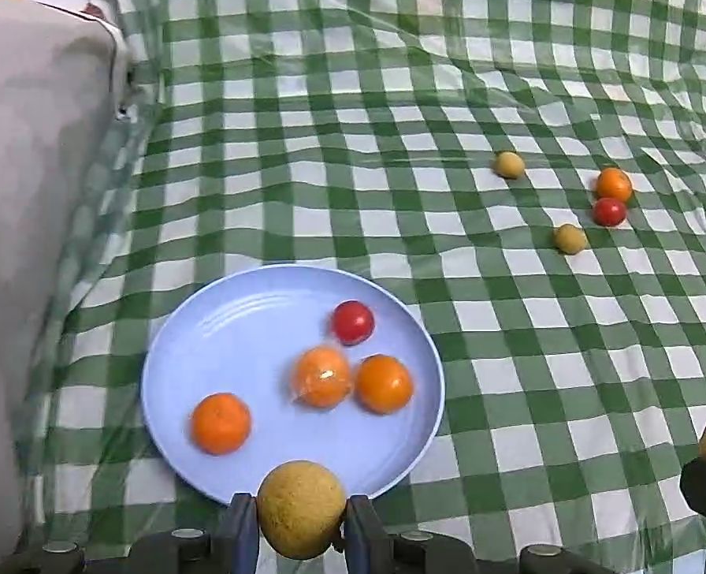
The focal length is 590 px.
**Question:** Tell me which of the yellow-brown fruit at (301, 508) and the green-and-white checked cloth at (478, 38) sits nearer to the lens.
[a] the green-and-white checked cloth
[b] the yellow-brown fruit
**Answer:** [b] the yellow-brown fruit

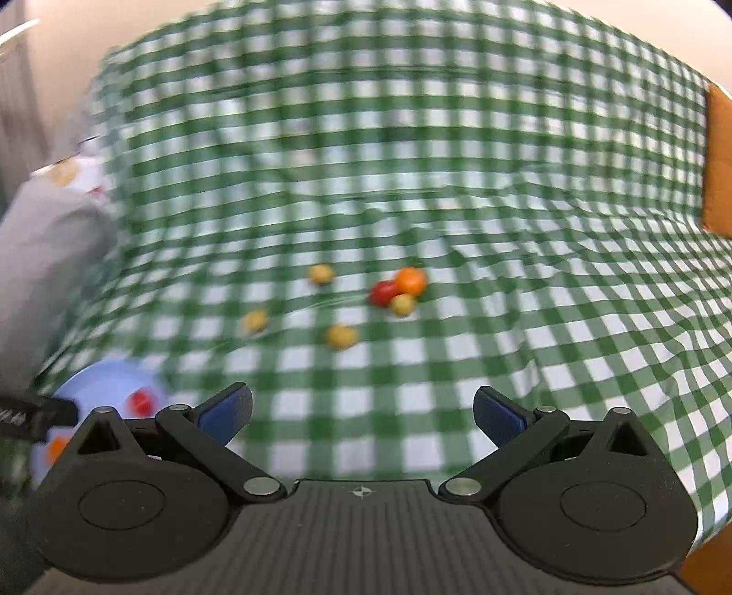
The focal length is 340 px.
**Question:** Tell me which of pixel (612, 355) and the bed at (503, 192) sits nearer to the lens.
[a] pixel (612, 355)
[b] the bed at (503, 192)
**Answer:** [a] pixel (612, 355)

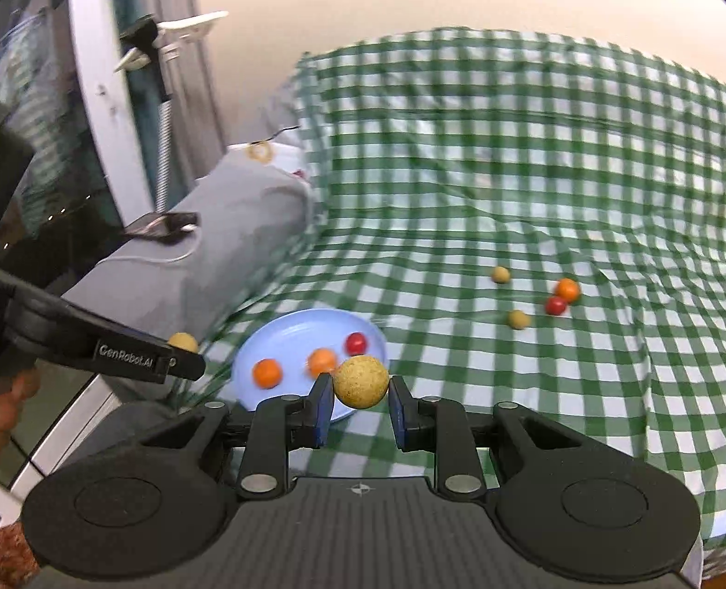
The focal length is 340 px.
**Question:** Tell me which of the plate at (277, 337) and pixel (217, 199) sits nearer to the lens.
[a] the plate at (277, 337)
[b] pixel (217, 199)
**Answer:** [a] the plate at (277, 337)

